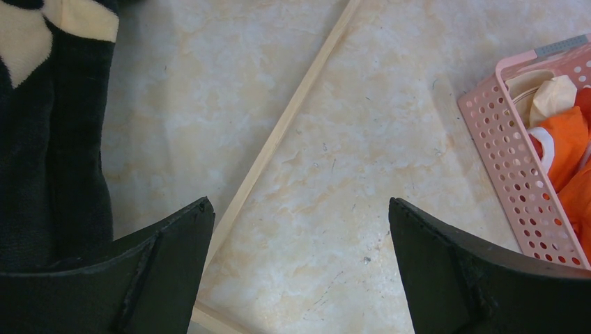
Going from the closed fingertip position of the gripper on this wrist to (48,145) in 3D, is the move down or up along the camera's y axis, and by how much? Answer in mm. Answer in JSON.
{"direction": "up", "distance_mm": 35}

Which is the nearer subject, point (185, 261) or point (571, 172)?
point (185, 261)

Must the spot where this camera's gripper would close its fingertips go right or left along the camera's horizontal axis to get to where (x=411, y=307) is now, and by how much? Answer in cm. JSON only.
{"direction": "right", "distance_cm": 4.5}

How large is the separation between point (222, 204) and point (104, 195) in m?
0.125

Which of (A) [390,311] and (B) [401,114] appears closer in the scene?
(A) [390,311]

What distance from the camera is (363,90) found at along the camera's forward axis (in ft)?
1.312

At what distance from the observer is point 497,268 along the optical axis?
6.8 centimetres

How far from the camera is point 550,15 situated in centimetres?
47.7

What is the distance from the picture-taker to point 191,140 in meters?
0.352

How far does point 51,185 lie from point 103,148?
13.2 centimetres

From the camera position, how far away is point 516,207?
0.380 meters

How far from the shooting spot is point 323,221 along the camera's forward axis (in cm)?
35.9

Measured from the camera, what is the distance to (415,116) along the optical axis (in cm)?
40.5

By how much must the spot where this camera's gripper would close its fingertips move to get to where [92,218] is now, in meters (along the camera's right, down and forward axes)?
(-0.161, 0.020, 0.081)

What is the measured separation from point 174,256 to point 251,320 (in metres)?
0.262

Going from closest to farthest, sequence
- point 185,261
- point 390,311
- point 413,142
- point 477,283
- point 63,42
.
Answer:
point 477,283
point 185,261
point 63,42
point 390,311
point 413,142

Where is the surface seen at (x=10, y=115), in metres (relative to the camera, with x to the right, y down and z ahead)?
(-0.192, -0.034, 0.198)

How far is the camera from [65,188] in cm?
22.1

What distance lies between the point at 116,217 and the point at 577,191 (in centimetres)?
52.1

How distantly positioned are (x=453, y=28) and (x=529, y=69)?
0.391 ft

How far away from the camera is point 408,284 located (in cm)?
12.3

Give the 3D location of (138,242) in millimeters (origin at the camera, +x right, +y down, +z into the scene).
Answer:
(-49, 23, 89)

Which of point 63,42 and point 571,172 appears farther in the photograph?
point 571,172

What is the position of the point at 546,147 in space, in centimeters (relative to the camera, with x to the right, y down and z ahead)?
(29.3, -2.3, 35.5)

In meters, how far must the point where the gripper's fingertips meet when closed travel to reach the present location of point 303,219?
0.211

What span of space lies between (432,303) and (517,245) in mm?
384

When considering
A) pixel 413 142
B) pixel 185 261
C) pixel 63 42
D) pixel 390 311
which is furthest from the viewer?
pixel 413 142
